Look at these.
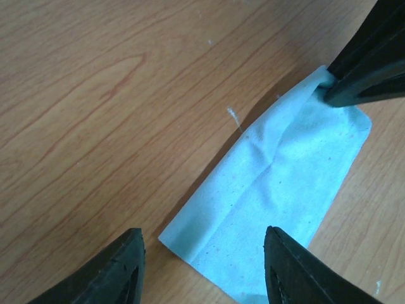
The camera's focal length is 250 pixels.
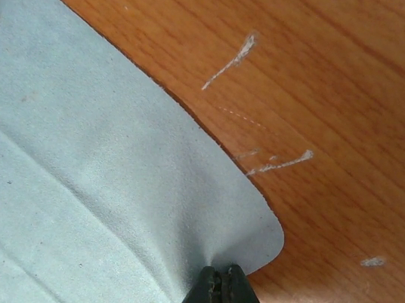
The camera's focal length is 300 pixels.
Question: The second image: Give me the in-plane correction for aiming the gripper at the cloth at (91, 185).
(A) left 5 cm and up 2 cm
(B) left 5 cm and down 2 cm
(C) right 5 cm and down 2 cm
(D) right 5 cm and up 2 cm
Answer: A

